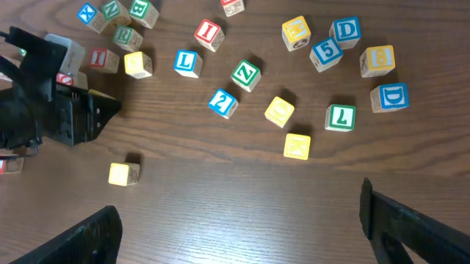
With respect to the gripper tips, the lateral displacement of the green-lettered cube at <340, 119> is 13 centimeters to the right.
The distance from the fingertips to the yellow cube at <280, 111> is 24 centimeters.
